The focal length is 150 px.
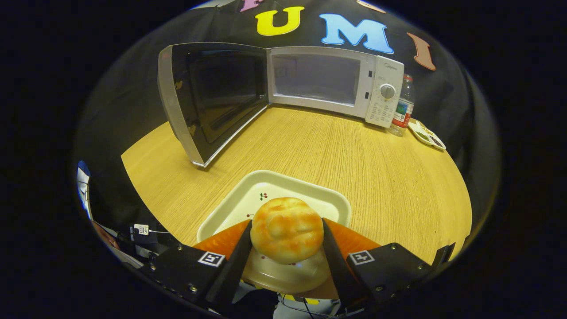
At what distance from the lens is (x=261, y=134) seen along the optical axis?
1.090 feet

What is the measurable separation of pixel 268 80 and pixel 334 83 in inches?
7.66

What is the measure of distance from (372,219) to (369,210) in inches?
0.63

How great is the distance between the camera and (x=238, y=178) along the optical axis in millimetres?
225

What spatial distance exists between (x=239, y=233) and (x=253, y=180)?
0.353 ft

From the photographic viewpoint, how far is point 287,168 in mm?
241

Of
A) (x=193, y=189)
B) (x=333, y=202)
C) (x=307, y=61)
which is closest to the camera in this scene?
(x=333, y=202)

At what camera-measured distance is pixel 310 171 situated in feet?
0.762

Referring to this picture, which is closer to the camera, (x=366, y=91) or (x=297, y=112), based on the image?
(x=366, y=91)

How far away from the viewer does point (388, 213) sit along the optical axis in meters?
0.163

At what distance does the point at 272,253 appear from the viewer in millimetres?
97

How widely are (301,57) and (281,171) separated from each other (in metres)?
0.371

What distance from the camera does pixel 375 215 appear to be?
0.539 feet

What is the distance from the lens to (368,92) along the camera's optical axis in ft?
0.926

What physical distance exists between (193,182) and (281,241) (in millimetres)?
205

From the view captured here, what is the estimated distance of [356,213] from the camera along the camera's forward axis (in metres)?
0.171

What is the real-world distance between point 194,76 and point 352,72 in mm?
371

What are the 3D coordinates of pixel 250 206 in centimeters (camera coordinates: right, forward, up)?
(-5.1, 18.5, -6.2)

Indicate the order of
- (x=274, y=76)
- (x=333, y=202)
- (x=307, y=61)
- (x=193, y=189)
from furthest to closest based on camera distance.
(x=274, y=76)
(x=307, y=61)
(x=193, y=189)
(x=333, y=202)

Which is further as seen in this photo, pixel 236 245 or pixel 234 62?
pixel 234 62

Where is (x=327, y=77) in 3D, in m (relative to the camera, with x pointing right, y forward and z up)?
(0.113, 0.329, 0.283)

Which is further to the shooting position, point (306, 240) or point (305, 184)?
point (305, 184)

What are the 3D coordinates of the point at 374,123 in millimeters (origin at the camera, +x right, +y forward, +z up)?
(240, 338, 133)
